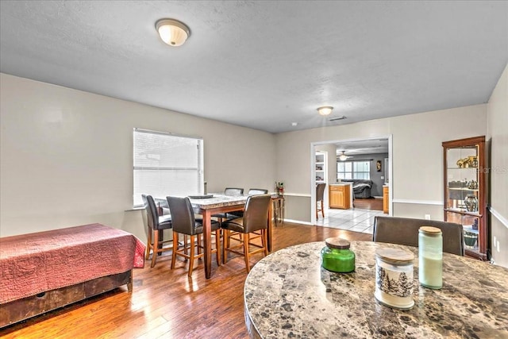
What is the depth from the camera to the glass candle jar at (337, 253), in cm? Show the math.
Edges: (337, 237), (337, 272)
Real size across the view ≈ 15.7 cm
Size in pixels = 272 - 237 = 35 px
Focal length ≈ 240 px
Distance = focal length × real size / size in pixels = 240 × 15.7 / 35 = 107.7 cm
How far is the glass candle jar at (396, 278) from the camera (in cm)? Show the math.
Edges: (393, 247), (393, 307)
Real size across the view ≈ 19.4 cm
Size in pixels = 307 - 247 = 60 px
Distance = focal length × real size / size in pixels = 240 × 19.4 / 60 = 77.6 cm
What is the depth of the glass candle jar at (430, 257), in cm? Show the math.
Edges: (430, 226), (430, 288)
Real size across the view ≈ 23.3 cm
Size in pixels = 288 - 226 = 62 px
Distance = focal length × real size / size in pixels = 240 × 23.3 / 62 = 90.2 cm
